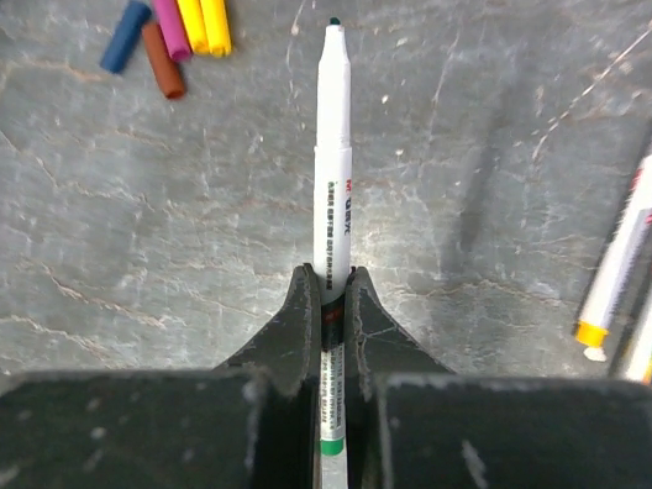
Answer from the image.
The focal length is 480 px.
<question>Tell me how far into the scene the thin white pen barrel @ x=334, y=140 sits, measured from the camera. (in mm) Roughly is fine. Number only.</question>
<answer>119</answer>
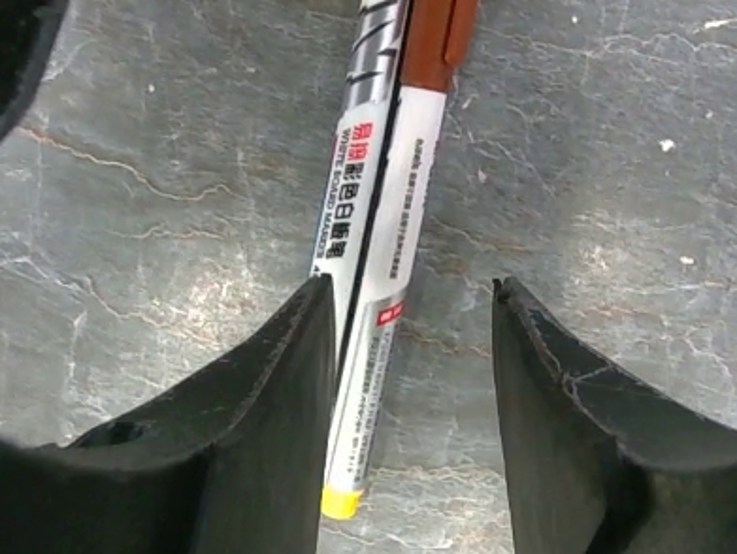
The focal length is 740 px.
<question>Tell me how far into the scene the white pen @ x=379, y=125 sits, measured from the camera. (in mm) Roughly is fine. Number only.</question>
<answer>153</answer>
